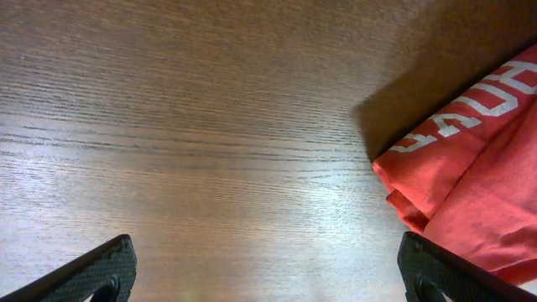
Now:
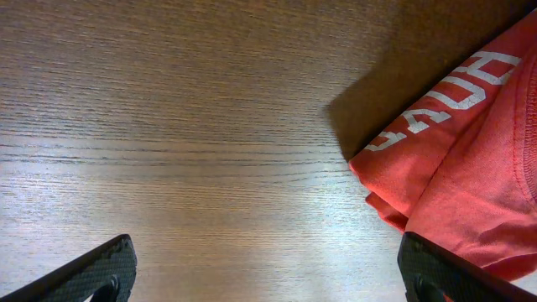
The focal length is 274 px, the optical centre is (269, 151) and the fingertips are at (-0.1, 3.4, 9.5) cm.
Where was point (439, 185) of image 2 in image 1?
[466, 188]
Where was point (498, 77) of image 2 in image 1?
[532, 87]
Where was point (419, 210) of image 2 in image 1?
[444, 211]
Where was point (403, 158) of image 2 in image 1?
[432, 160]
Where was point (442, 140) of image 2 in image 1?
[472, 145]
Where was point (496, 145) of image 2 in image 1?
[529, 152]
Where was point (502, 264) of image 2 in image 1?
[519, 266]
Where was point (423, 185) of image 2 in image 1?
[449, 188]
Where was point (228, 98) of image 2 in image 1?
[265, 93]
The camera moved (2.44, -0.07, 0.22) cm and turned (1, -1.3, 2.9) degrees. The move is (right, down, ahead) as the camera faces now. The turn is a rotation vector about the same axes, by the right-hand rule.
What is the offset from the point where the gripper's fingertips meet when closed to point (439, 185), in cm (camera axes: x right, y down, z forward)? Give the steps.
Match in image 1: (466, 188)
Lens distortion: small
With the camera's turn undone = (466, 188) rotated by (-1, 1.3, -2.9) degrees = (478, 183)
Parallax in x = 478 - 439 = 39 px
Pixels from centre = 478 - 269 = 209 px
Depth = (focal length * move right - pixels from centre * move ahead) / parallax = (274 * 2.44 - 209 * 0.22) / 39 = (668.56 - 45.98) / 39 = 622.58 / 39 = 16.0 cm
Right of the camera ≈ 10.1 cm
Down from the camera ≈ 2.0 cm
From the fingertips = (right, down, depth) - fingertips = (10.1, 2.0, 16.0) - (-0.1, 3.4, 9.5) = (10.2, -1.4, 6.5) cm
Would the fingertips close on that exact spot? no
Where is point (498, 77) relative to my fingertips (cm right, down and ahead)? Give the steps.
Match in image 1: (532, 87)
Lens distortion: small
With the camera's turn undone = (532, 87) rotated by (-1, 1.3, -2.9) degrees = (539, 77)
Parallax in x = 539 - 498 = 41 px
Pixels from centre = 539 - 269 = 270 px
Depth = (focal length * move right - pixels from centre * move ahead) / parallax = (274 * 2.44 - 270 * 0.22) / 41 = (668.56 - 59.4) / 41 = 609.16 / 41 = 14.9 cm
Right of the camera ≈ 12.7 cm
Down from the camera ≈ -4.1 cm
From the fingertips = (right, down, depth) - fingertips = (12.7, -4.1, 14.9) - (-0.1, 3.4, 9.5) = (12.8, -7.5, 5.4) cm
Would the fingertips close on that exact spot? no
